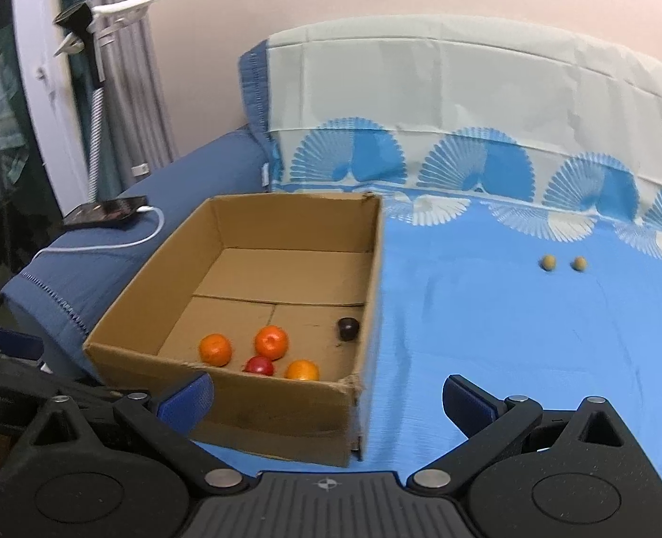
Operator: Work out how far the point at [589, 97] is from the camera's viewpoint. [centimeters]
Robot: about 57 cm
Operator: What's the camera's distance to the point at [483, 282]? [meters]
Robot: about 0.53 m
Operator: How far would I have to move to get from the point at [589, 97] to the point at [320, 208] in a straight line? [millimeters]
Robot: about 670 mm
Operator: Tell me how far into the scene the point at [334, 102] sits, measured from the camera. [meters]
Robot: about 0.75 m
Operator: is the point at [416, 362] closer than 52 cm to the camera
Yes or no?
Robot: yes
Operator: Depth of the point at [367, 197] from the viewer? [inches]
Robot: about 20 in
